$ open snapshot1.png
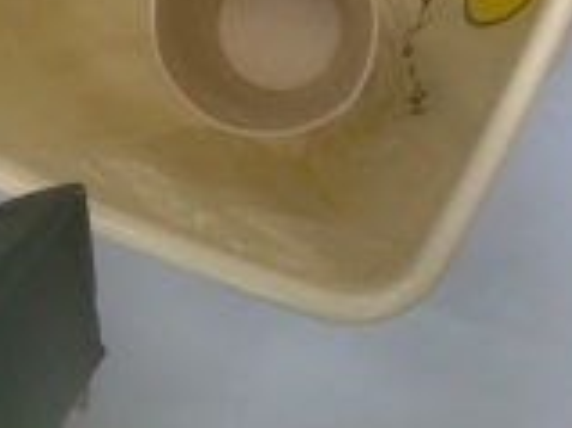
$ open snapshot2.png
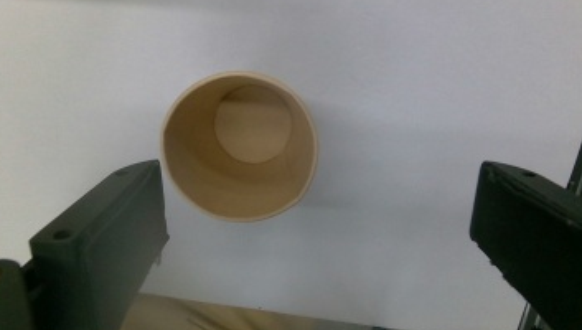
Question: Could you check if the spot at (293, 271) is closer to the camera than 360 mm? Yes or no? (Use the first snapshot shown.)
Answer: yes

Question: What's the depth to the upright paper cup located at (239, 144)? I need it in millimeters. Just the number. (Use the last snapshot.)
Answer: 243

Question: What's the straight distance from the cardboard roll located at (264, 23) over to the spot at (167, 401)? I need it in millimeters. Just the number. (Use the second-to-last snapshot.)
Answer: 182

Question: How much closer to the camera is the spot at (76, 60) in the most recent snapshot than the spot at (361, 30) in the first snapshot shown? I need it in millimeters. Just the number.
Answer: 78

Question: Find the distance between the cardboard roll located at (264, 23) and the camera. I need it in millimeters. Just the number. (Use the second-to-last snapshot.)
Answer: 322

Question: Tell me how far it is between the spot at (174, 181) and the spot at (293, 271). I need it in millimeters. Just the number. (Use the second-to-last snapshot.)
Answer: 55

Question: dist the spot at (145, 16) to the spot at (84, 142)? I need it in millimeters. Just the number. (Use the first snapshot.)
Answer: 97

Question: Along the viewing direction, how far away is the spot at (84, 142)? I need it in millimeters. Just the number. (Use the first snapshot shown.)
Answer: 245

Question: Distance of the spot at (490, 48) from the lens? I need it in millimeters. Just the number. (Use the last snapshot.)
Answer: 231

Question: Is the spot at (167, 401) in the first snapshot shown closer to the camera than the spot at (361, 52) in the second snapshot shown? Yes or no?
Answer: no

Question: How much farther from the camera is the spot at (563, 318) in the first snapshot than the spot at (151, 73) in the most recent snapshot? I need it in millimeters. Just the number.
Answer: 132

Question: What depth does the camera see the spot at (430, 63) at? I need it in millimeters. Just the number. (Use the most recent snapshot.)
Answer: 233

